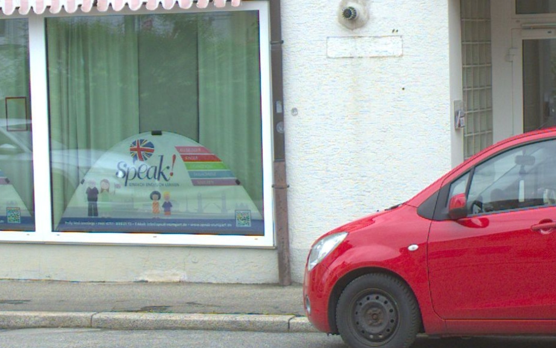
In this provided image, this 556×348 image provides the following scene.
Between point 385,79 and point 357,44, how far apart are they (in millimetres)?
395

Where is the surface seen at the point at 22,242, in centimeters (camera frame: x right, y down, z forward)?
(-241, 64, 1942)

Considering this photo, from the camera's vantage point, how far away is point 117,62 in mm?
19158

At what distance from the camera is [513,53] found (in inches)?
737

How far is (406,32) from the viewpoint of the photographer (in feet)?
58.1

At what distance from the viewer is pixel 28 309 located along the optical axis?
699 inches

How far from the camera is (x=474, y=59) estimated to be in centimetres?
1763

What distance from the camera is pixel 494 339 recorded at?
1366cm

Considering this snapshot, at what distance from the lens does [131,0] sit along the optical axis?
18.5 m

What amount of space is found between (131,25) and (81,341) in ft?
13.2

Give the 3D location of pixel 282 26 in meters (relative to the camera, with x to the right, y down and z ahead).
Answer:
(0.03, -1.28, 18.17)

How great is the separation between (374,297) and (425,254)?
479 mm

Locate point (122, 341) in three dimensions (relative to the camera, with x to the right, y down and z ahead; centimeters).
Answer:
(-121, 129, 1603)

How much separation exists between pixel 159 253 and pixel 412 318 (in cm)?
537

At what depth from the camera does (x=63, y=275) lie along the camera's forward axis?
63.5 feet

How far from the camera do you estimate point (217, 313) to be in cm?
1700

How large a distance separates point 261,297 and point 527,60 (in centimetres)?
327

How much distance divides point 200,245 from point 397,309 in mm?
4935
